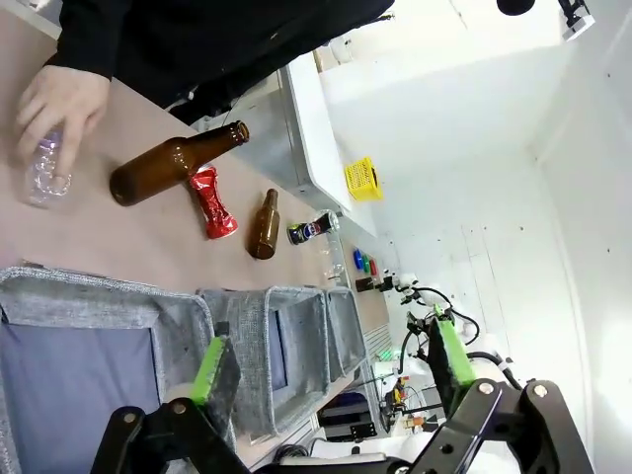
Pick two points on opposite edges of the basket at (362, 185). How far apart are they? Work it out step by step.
Real size ≈ 28.9 cm
Edges: (356, 162), (368, 200)
Size in pixels = √((368 − 356)² + (200 − 162)²) = 40 px
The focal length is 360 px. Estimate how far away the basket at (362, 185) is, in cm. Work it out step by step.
Depth = focal length × real size / size in pixels = 360 × 28.9 / 40 = 260.1 cm
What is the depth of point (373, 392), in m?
1.948
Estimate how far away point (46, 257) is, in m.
0.294
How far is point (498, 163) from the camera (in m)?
3.452
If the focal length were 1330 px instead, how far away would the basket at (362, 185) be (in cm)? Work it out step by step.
Depth = focal length × real size / size in pixels = 1330 × 28.9 / 40 = 960.9 cm
